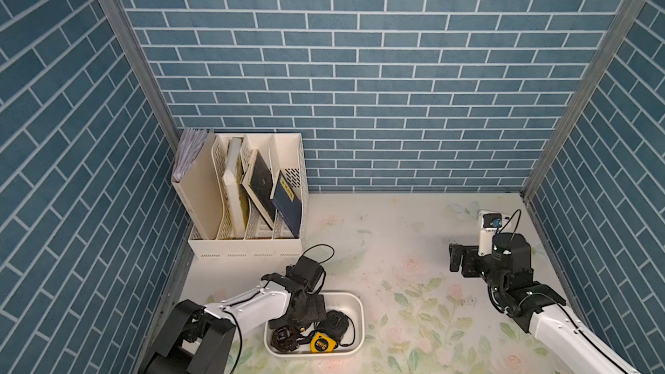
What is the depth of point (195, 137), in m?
0.96
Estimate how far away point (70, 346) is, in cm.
68.4
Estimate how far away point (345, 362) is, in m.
0.86
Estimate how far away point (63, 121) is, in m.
0.67
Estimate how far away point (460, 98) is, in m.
0.99
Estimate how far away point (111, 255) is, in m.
0.81
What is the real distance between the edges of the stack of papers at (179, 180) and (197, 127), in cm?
20.2
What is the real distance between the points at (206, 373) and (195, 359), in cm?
2.4
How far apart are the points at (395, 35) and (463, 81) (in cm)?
23.5
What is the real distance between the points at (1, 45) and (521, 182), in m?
1.37
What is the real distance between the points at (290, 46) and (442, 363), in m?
0.89
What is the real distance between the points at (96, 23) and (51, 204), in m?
0.43
